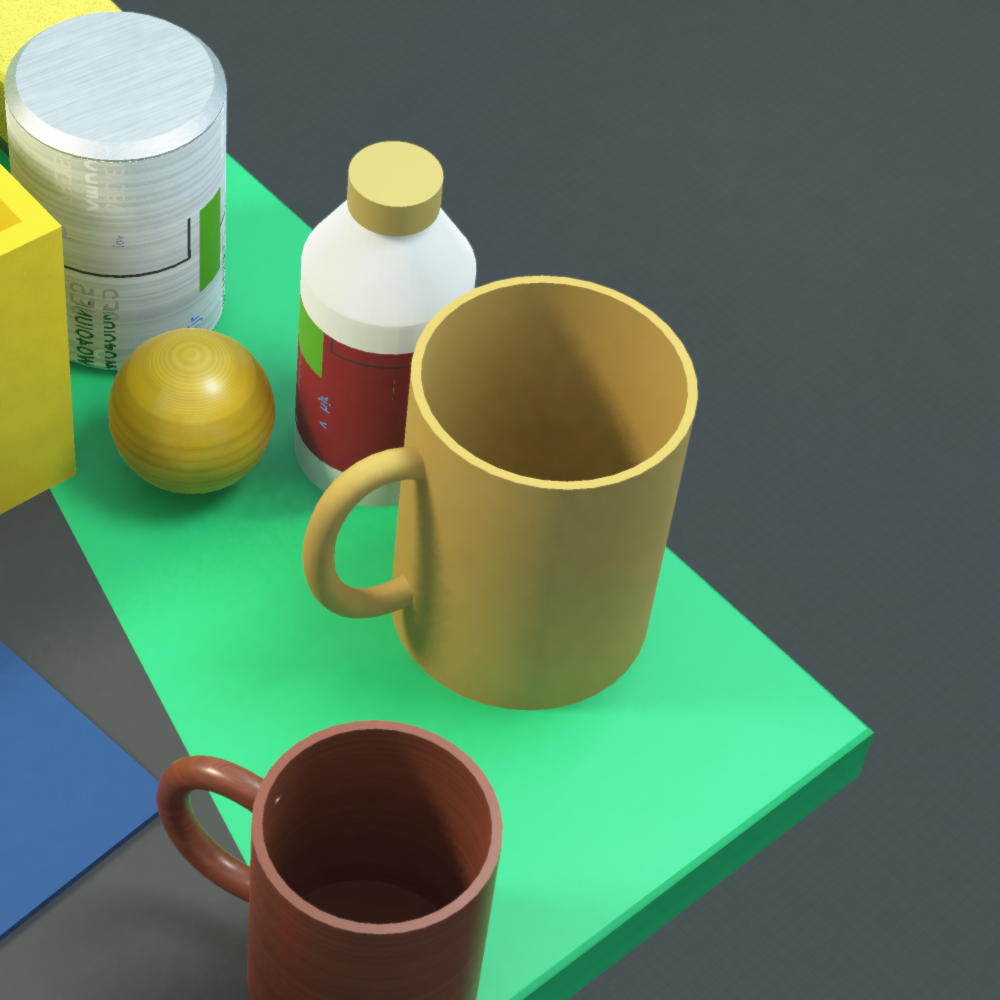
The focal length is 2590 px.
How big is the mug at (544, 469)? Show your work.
Physical size ≈ 14.2 cm
Opposite edges: (423, 668), (644, 307)
Size in pixels = √((644 - 423)² + (668 - 307)²) = 423 px
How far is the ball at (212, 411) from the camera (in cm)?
87.4
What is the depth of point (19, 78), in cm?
86.2
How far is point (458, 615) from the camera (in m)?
0.82
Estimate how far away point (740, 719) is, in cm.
85.5
